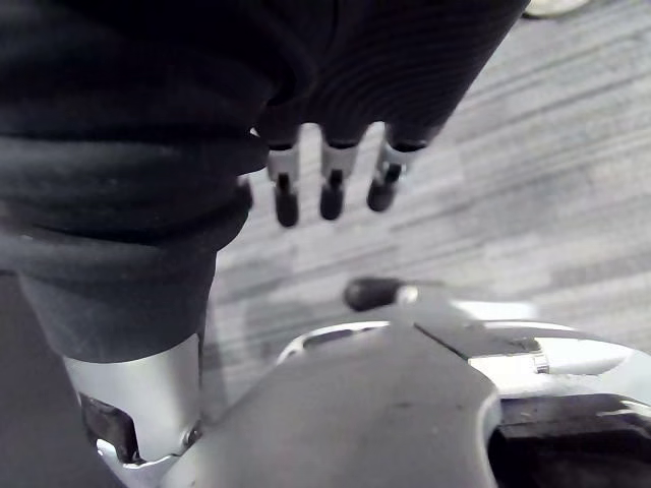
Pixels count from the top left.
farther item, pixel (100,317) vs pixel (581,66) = pixel (581,66)
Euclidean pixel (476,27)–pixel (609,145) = 599 mm
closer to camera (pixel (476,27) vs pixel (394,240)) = pixel (476,27)
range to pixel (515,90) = 514 mm
